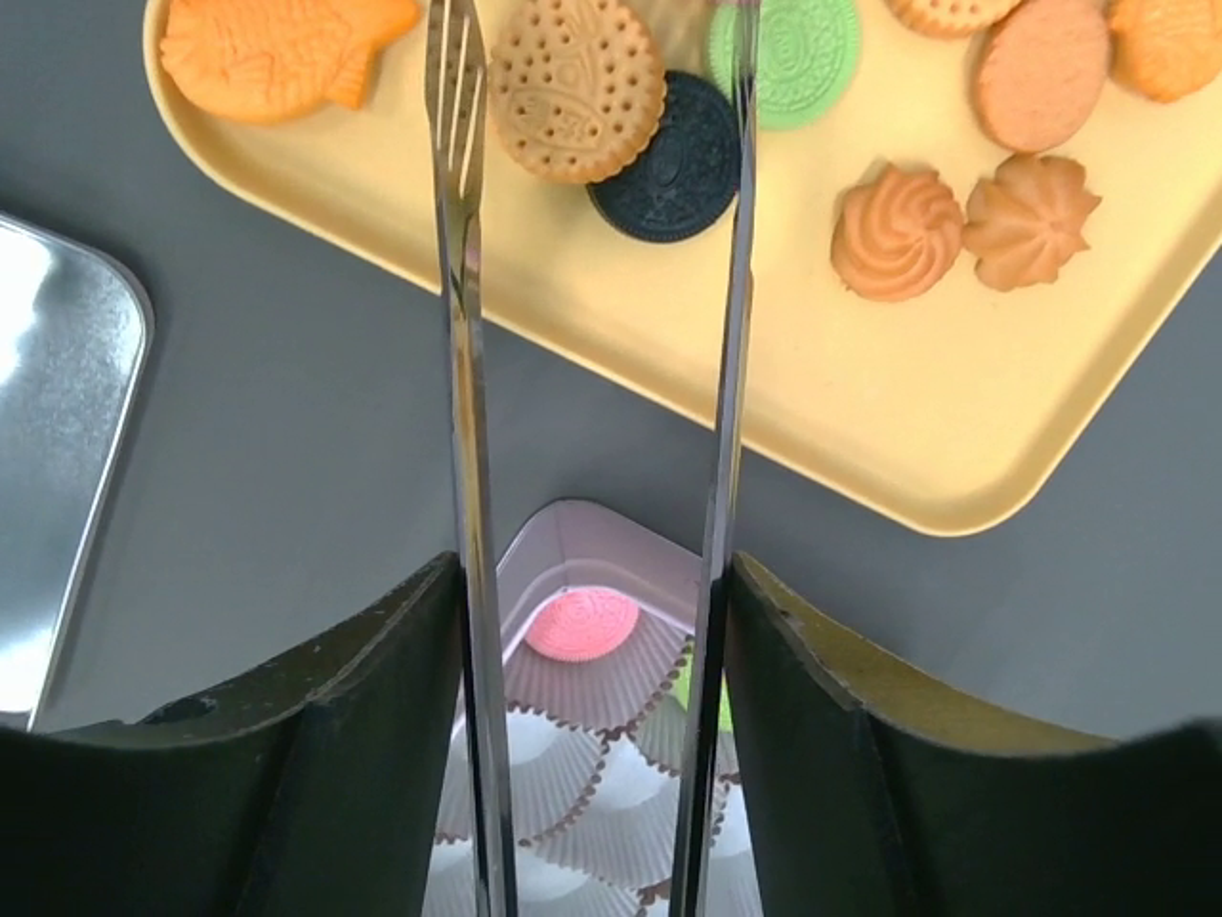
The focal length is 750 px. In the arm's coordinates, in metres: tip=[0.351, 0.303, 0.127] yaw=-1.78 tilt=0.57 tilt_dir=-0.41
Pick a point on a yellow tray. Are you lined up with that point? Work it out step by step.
Yellow tray: pixel (936, 405)
Spot straight below the gripper: (555, 425)
Offset right in the image ≈ 0.134 m
Offset up in the image ≈ 0.004 m
Image right, in the arm's axes = (cos(yaw), sin(yaw)) = (cos(-1.78), sin(-1.78)) = (-0.208, -0.978)
Image up, in the arm's axes = (-sin(yaw), cos(yaw)) = (0.978, -0.208)
Move = offset right × image right + offset up × image up = 0.134 × (-0.208, -0.978) + 0.004 × (0.978, -0.208) = (-0.024, -0.132) m
New position = tip + move = (0.351, 0.303) + (-0.024, -0.132) = (0.327, 0.171) m
Distance to move = √((-0.024)² + (-0.132)²) = 0.134 m
Lined up (within 0.02 m)? 0.134 ≥ 0.02, so no
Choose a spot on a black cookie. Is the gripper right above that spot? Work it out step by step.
Black cookie: pixel (680, 182)
Spot straight below the gripper: (555, 425)
Offset right in the image ≈ 0.035 m
Offset up in the image ≈ 0.076 m
Image right, in the arm's axes = (cos(yaw), sin(yaw)) = (cos(-1.78), sin(-1.78)) = (-0.208, -0.978)
Image up, in the arm's axes = (-sin(yaw), cos(yaw)) = (0.978, -0.208)
Move = offset right × image right + offset up × image up = 0.035 × (-0.208, -0.978) + 0.076 × (0.978, -0.208) = (0.067, -0.050) m
New position = tip + move = (0.351, 0.303) + (0.067, -0.050) = (0.418, 0.253) m
Distance to move = √(0.067² + (-0.050)²) = 0.084 m
Lined up (within 0.02 m)? 0.084 ≥ 0.02, so no
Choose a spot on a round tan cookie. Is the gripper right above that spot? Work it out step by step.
Round tan cookie: pixel (575, 75)
Spot straight below the gripper: (555, 425)
Offset right in the image ≈ 0.005 m
Offset up in the image ≈ 0.101 m
Image right, in the arm's axes = (cos(yaw), sin(yaw)) = (cos(-1.78), sin(-1.78)) = (-0.208, -0.978)
Image up, in the arm's axes = (-sin(yaw), cos(yaw)) = (0.978, -0.208)
Move = offset right × image right + offset up × image up = 0.005 × (-0.208, -0.978) + 0.101 × (0.978, -0.208) = (0.098, -0.026) m
New position = tip + move = (0.351, 0.303) + (0.098, -0.026) = (0.449, 0.277) m
Distance to move = √(0.098² + (-0.026)²) = 0.101 m
Lined up (within 0.02 m)? 0.101 ≥ 0.02, so no
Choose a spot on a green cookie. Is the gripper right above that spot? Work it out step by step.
Green cookie: pixel (808, 37)
Spot straight below the gripper: (555, 425)
Offset right in the image ≈ 0.071 m
Offset up in the image ≈ 0.115 m
Image right, in the arm's axes = (cos(yaw), sin(yaw)) = (cos(-1.78), sin(-1.78)) = (-0.208, -0.978)
Image up, in the arm's axes = (-sin(yaw), cos(yaw)) = (0.978, -0.208)
Move = offset right × image right + offset up × image up = 0.071 × (-0.208, -0.978) + 0.115 × (0.978, -0.208) = (0.098, -0.093) m
New position = tip + move = (0.351, 0.303) + (0.098, -0.093) = (0.449, 0.210) m
Distance to move = √(0.098² + (-0.093)²) = 0.135 m
Lined up (within 0.02 m)? 0.135 ≥ 0.02, so no
